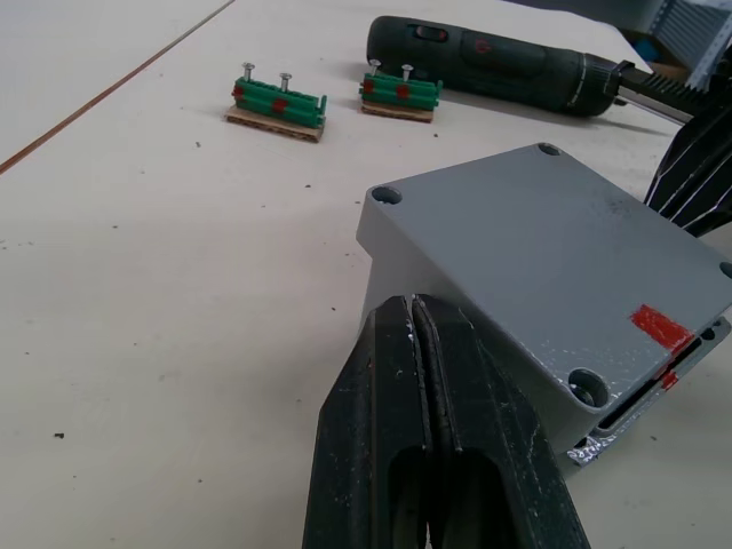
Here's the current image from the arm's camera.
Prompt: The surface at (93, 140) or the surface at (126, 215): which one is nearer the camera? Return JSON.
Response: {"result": "surface at (126, 215)"}

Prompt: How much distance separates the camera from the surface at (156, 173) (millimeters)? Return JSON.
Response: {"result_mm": 188}

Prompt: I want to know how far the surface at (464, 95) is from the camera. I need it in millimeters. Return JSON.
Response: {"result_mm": 303}

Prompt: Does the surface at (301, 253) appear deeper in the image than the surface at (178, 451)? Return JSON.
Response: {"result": true}

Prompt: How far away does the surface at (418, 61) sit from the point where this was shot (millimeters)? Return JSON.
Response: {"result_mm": 285}

